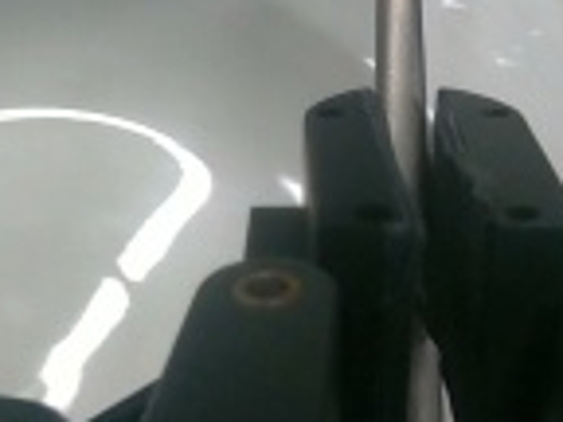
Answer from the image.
the spot at pixel (490,68) distance to camera - 14.0 cm.
depth order the spot at pixel (44,298) vs the spot at pixel (518,275) - farther - The spot at pixel (44,298).
the spot at pixel (306,310) depth (from camera) - 7.6 cm.
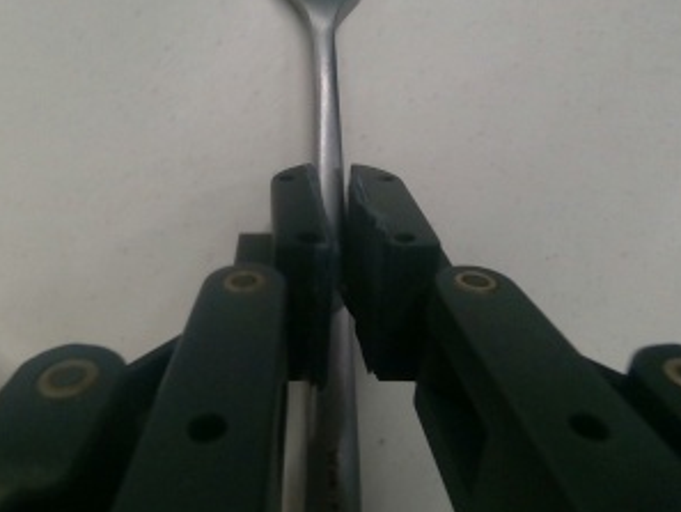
the spot at pixel (393,487) distance to camera - 11.2 cm.
depth order the spot at pixel (395,334) vs the spot at pixel (496,21) - farther - The spot at pixel (496,21).
the spot at pixel (69,375) depth (from camera) - 5.8 cm.
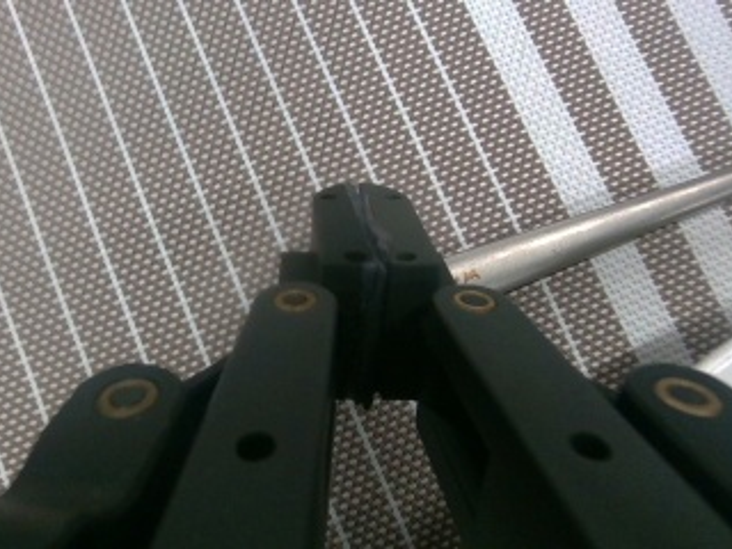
the spot at pixel (392,289) distance to camera - 8.2 cm.
depth order the spot at pixel (202,220) vs the spot at pixel (380,218) - farther - The spot at pixel (202,220).
the spot at pixel (298,120) depth (from camera) - 11.9 cm.
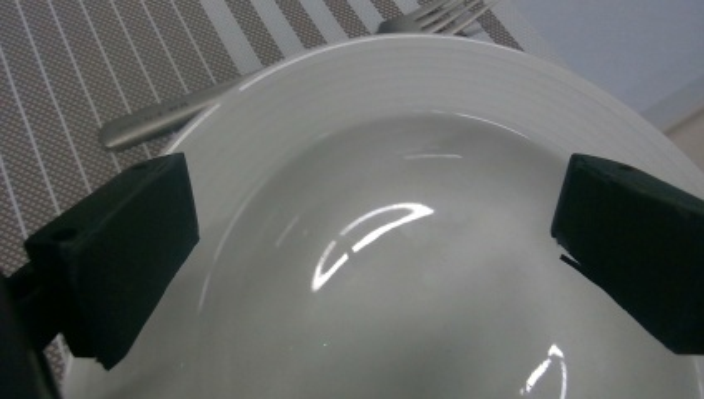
the spot at pixel (125,348) distance to camera - 6.4 cm.
depth order the spot at pixel (83,42) vs the spot at pixel (409,143) - farther - The spot at pixel (83,42).
the spot at pixel (435,235) depth (from camera) - 14.0 cm.
